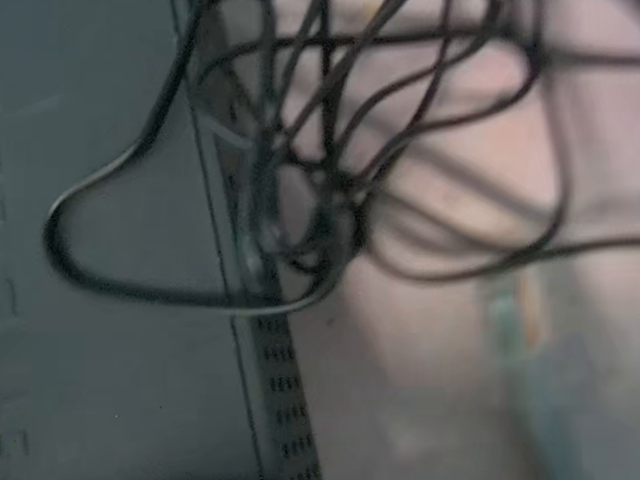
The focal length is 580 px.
1. Distance of the spot at pixel <152, 460> from the lens?
about 87 mm
2. Determine whether the spot at pixel <60, 149> is located at a distance greater than 72 mm from the camera. (yes/no)
yes
3. Looking at this photo, what's the depth of the spot at pixel <64, 99>?
about 105 mm
4. What distance separates the spot at pixel <60, 149> from the spot at pixel <152, 460>?
about 56 mm
5. What depth would a depth sensor at the camera report for the spot at pixel <97, 9>?
about 107 mm
6. Find the real distance, not the image one, between the spot at pixel <64, 99> and the spot at pixel <131, 192>.
about 25 mm
